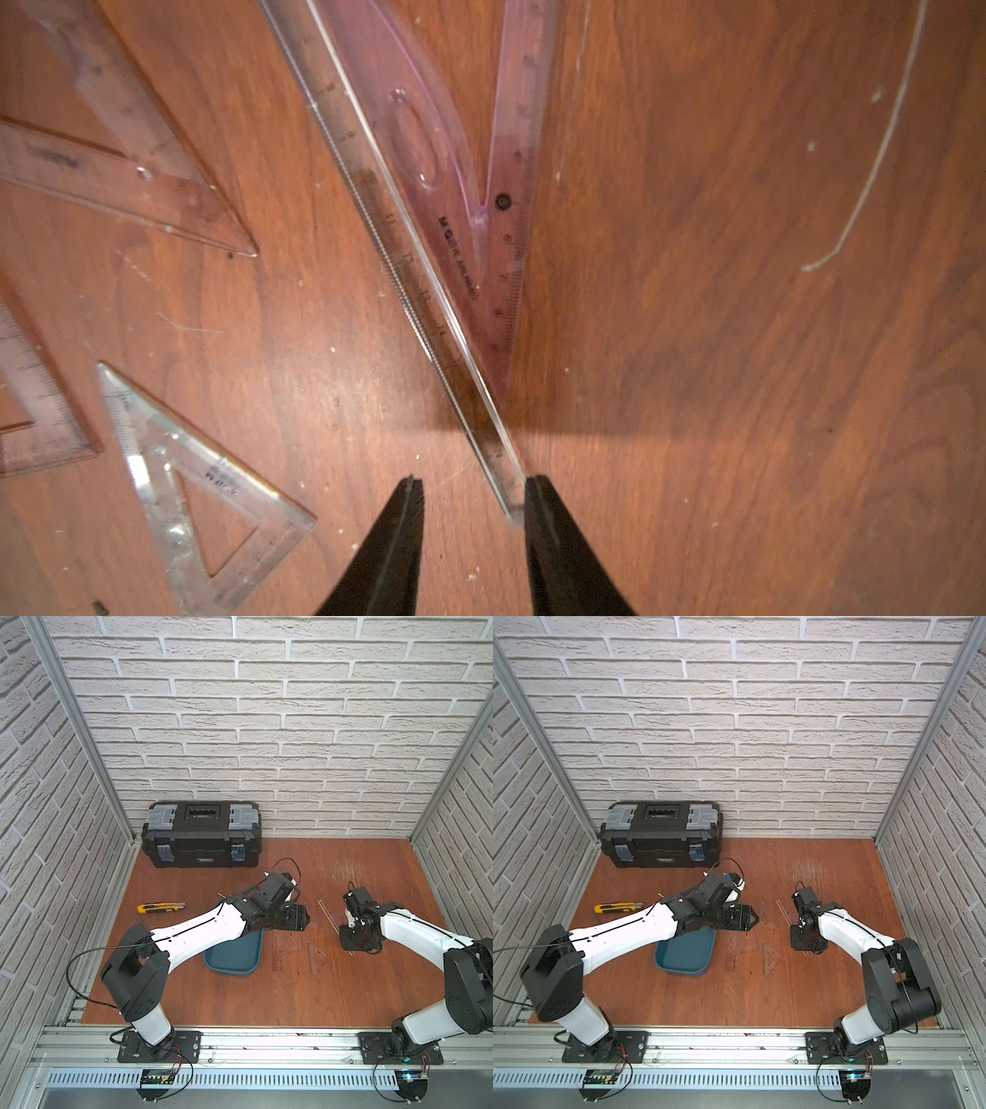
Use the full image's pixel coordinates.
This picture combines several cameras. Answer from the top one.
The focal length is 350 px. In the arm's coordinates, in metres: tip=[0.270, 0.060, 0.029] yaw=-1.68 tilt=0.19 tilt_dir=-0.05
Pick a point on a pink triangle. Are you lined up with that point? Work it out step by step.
Pink triangle: pixel (496, 159)
Spot straight below the gripper: (483, 456)
Offset right in the picture ≈ 0.003 m
Offset up in the picture ≈ 0.083 m
Picture right, in the arm's axes = (cos(yaw), sin(yaw)) = (cos(-1.68), sin(-1.68)) = (-0.109, -0.994)
Picture up, in the arm's axes = (-sin(yaw), cos(yaw)) = (0.994, -0.109)
Move = offset right × picture right + offset up × picture up = 0.003 × (-0.109, -0.994) + 0.083 × (0.994, -0.109) = (0.082, -0.012) m
Goal = tip + move = (0.270, 0.060) + (0.082, -0.012) = (0.352, 0.048) m
Length of the move = √(0.082² + (-0.012)²) = 0.083 m
Lined up (within 0.02 m)? 0.083 ≥ 0.02, so no
